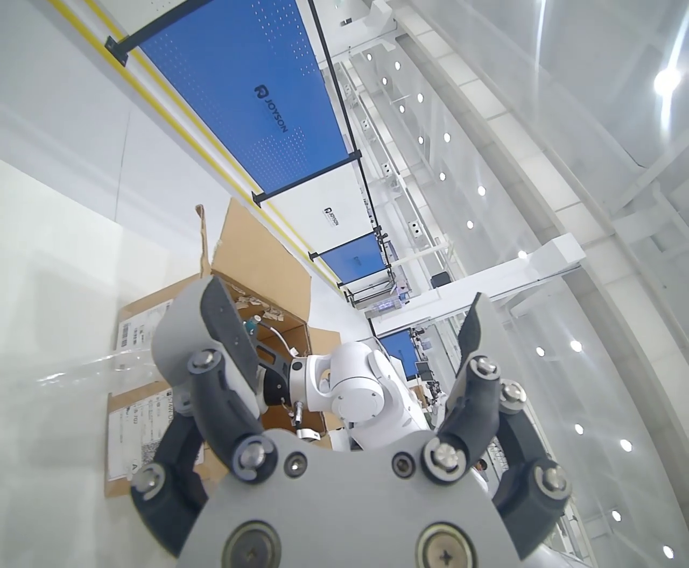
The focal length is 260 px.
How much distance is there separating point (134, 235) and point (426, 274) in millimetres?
6236

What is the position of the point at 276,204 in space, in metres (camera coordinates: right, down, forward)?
(-0.802, -0.879, 2.796)

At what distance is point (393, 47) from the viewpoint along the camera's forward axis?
6742 millimetres

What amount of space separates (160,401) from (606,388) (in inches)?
254.16

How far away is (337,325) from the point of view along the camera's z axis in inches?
163.09

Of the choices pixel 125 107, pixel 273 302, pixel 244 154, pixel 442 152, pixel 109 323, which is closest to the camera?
pixel 109 323

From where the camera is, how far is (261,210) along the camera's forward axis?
2751 millimetres

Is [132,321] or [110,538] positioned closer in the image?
[110,538]

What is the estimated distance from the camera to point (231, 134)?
2.003 meters

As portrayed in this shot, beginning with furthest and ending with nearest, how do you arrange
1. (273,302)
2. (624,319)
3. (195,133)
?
1. (624,319)
2. (195,133)
3. (273,302)

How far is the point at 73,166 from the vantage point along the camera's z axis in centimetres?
95.4

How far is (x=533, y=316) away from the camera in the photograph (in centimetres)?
547.7

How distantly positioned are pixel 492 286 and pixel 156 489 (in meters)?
5.720

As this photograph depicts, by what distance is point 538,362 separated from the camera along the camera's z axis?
17.825ft

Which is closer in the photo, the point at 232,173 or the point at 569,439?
the point at 232,173

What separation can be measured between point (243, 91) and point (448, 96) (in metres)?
6.007

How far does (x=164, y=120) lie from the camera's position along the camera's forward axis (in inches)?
63.35

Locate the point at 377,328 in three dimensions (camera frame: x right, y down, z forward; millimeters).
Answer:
(636, 1056, 6079)

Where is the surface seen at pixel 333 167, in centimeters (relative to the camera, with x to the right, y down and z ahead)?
(-16.4, -114.4, 248.9)

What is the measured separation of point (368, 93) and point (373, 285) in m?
5.802

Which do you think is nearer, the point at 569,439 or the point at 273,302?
the point at 273,302

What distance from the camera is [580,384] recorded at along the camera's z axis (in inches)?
184.95

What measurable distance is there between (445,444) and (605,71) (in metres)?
5.505
